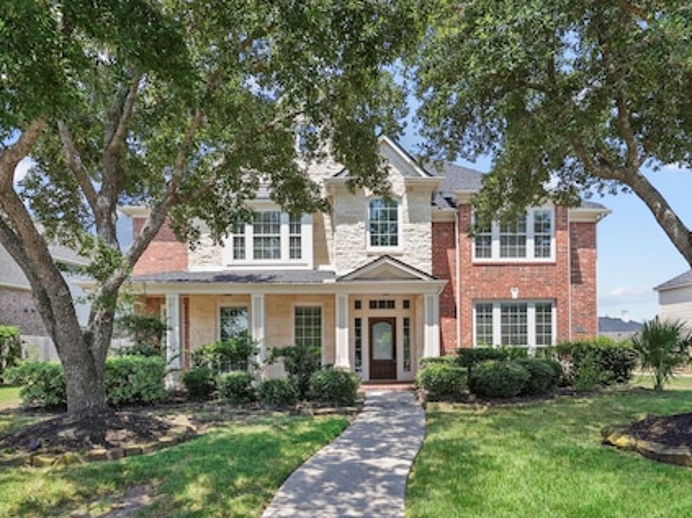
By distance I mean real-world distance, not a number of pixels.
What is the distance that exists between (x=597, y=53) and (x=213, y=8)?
19.3 ft

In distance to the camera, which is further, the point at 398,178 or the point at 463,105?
the point at 398,178

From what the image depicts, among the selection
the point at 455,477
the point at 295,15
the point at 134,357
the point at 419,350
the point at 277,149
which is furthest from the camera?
the point at 419,350

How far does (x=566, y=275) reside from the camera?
54.0 feet

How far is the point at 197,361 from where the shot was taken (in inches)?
555

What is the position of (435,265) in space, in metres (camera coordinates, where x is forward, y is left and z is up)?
(17.05, -3.02, -0.22)

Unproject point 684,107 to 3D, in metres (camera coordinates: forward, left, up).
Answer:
(8.75, -5.96, 2.68)

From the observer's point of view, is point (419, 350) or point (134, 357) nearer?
point (134, 357)

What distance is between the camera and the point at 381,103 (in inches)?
417

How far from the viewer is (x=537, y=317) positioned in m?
16.6

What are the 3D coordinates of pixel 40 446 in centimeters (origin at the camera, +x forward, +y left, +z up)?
(743, 421, -261)

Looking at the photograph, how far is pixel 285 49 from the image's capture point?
25.8 feet

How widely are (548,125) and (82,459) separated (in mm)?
8223

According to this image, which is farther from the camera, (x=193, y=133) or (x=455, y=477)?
(x=193, y=133)

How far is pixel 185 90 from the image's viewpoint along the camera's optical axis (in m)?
6.53

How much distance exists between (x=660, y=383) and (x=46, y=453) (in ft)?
42.9

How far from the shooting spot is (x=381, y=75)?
9775mm

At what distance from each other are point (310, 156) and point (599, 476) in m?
8.36

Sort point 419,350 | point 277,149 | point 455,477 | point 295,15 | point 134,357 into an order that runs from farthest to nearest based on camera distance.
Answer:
point 419,350 > point 134,357 > point 277,149 > point 295,15 > point 455,477

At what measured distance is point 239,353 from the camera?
46.1ft

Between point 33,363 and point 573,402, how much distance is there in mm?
12063

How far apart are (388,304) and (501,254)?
13.5 feet

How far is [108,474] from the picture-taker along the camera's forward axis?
21.0 ft
